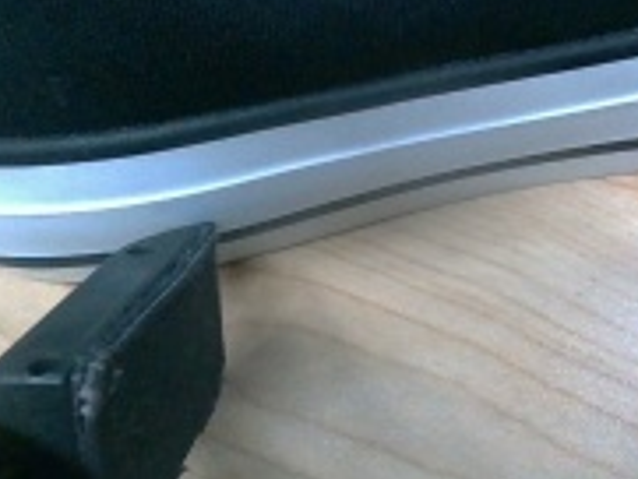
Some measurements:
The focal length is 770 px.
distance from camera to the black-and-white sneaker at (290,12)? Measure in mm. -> ~79 mm
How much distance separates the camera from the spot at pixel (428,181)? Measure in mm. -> ~105 mm
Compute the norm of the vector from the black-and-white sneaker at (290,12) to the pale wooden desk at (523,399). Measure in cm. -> ~5.8 cm
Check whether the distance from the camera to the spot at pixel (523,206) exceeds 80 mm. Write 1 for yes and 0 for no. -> 1
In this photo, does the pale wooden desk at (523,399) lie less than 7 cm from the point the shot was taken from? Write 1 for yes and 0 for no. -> 0
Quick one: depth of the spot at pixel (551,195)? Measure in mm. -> ~115 mm
